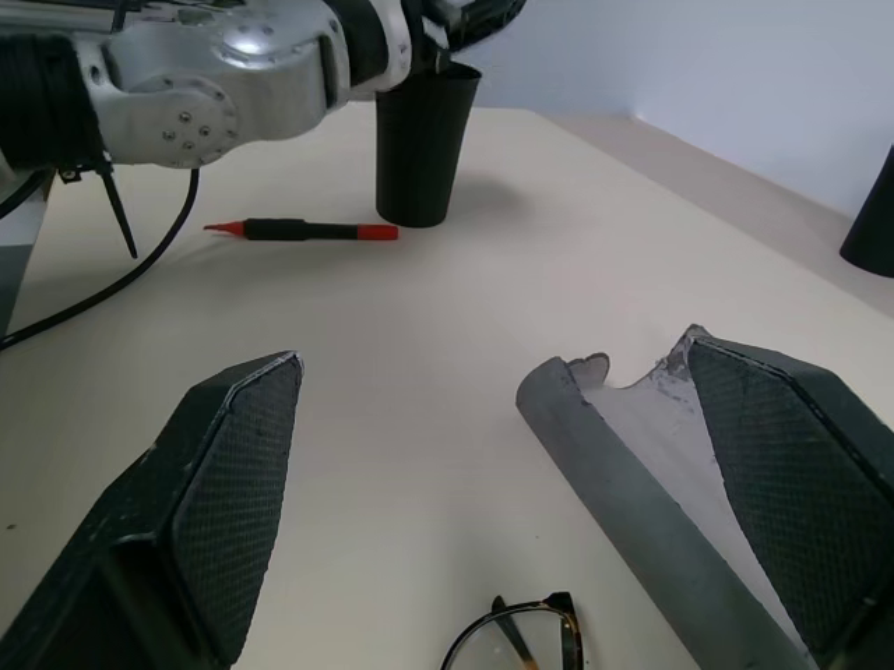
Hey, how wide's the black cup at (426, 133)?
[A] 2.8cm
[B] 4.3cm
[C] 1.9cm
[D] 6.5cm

[D]

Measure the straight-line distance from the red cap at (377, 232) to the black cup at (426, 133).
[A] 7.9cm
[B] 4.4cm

[A]

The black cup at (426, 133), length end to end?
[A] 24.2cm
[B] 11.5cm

[B]

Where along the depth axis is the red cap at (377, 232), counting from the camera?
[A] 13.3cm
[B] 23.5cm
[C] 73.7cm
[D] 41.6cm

[D]

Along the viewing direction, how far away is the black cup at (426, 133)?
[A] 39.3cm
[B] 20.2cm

[A]

